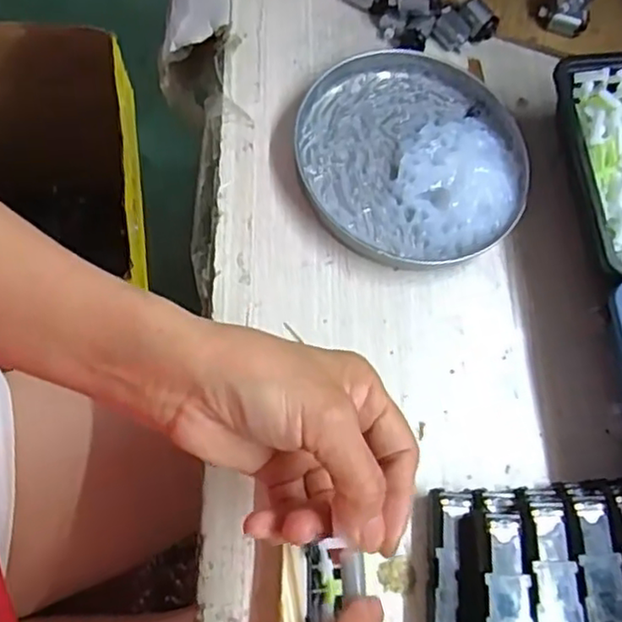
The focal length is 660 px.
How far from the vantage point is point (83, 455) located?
46.1 cm

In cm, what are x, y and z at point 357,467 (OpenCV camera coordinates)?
(1.6, 5.6, 23.6)

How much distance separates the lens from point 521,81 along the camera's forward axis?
457mm

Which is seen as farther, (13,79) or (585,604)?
(13,79)

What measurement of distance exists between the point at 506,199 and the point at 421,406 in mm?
137

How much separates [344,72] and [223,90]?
0.08 metres

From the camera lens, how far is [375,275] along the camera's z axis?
0.39 metres

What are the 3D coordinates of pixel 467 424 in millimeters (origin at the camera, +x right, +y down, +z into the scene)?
(88, 64, 370)

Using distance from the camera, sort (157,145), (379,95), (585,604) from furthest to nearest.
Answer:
1. (157,145)
2. (379,95)
3. (585,604)

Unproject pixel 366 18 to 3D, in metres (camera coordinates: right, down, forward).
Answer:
(0.037, -0.197, 0.445)

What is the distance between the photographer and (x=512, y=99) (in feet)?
1.49

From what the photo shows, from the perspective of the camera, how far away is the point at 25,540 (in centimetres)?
43.7

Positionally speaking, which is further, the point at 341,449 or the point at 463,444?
the point at 463,444

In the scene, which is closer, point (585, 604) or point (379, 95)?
point (585, 604)

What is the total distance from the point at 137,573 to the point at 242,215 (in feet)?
1.00

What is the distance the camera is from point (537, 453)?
0.37 m

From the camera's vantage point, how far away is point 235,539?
1.077 ft

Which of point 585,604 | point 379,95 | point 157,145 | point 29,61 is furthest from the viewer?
point 157,145

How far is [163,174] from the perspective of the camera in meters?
1.19

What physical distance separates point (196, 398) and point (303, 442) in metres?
0.04

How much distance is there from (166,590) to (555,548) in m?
0.32

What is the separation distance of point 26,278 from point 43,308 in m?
0.01

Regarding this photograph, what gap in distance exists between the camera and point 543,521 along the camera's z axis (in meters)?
0.32
